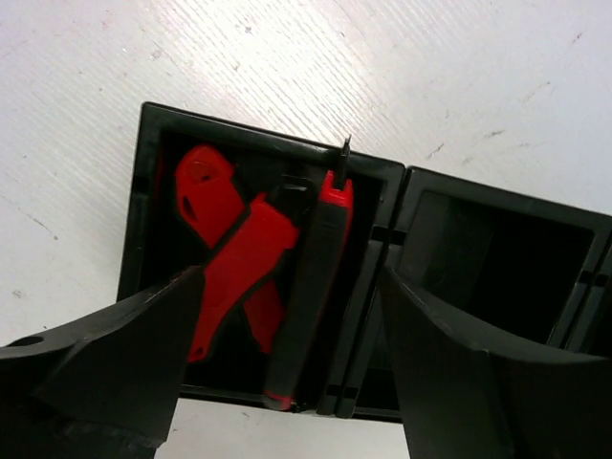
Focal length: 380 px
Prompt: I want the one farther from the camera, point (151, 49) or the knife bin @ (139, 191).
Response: Point (151, 49)

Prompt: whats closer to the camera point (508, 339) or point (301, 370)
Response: Point (508, 339)

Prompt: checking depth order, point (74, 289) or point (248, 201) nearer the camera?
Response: Point (248, 201)

